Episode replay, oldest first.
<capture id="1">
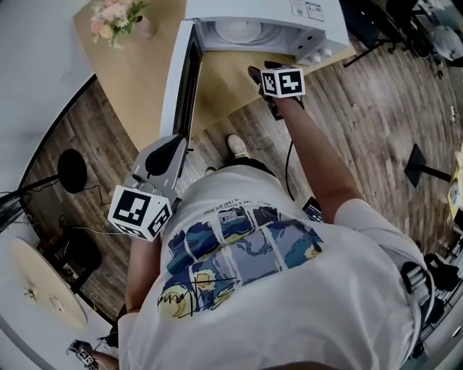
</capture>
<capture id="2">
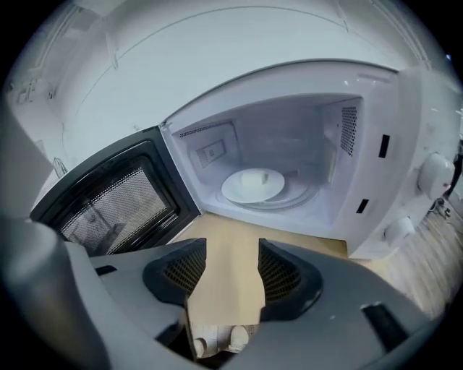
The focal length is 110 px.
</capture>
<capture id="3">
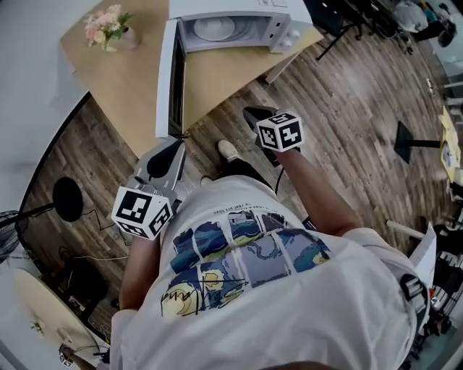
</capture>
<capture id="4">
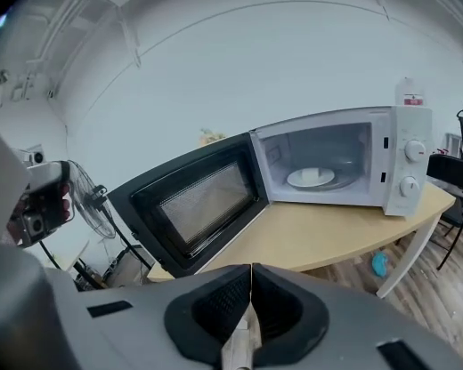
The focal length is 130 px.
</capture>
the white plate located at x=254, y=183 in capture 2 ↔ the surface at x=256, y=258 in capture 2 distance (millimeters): 159
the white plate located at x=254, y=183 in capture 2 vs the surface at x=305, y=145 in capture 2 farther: surface at x=305, y=145 in capture 2
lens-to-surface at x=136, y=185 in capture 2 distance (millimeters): 170
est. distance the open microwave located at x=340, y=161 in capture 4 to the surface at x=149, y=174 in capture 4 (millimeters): 616
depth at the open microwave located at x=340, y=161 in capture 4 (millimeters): 434
